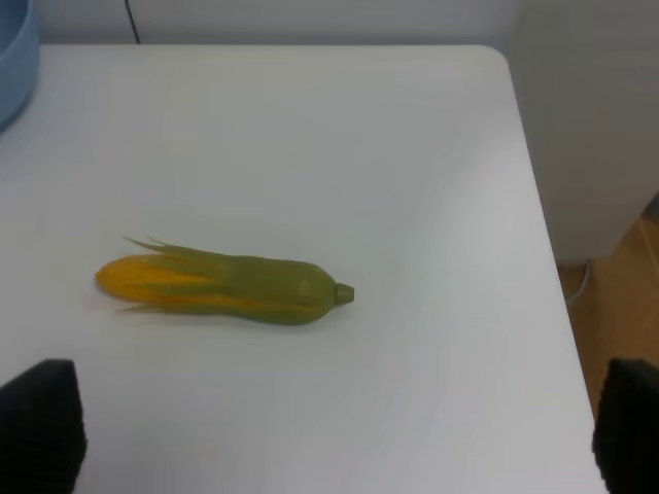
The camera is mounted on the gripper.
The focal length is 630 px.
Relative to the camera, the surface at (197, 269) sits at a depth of 0.48 metres.
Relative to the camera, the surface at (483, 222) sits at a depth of 0.57 metres.
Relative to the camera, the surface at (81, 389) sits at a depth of 0.46 metres.
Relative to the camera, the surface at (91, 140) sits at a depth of 0.59 metres.
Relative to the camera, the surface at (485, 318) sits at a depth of 0.51 metres.
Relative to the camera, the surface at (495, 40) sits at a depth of 0.70 metres.
